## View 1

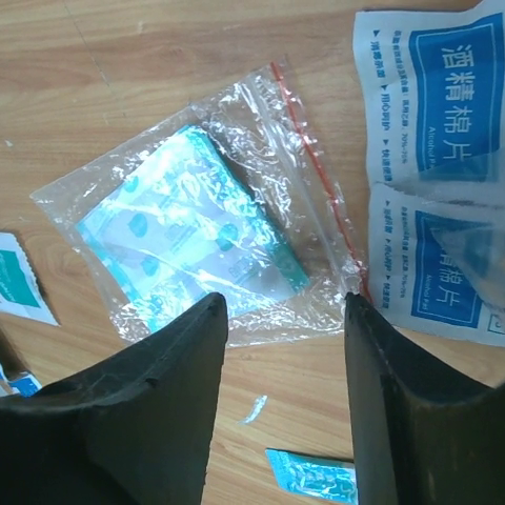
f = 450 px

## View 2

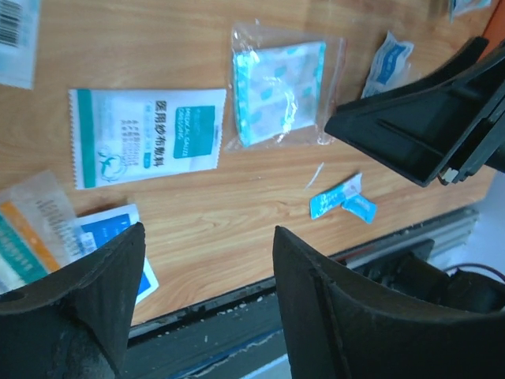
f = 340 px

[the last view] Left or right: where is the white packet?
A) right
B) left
B)
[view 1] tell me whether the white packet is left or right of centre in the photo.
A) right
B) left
A)
